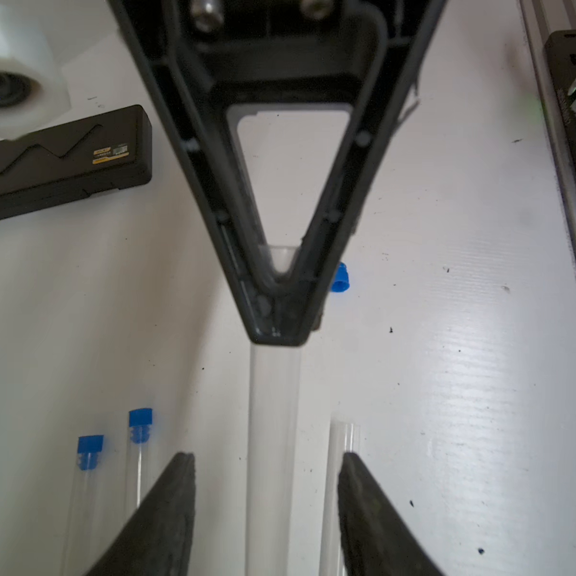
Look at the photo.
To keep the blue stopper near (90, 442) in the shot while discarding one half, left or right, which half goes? Right.
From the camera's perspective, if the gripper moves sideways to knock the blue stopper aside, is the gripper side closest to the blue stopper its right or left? Left.
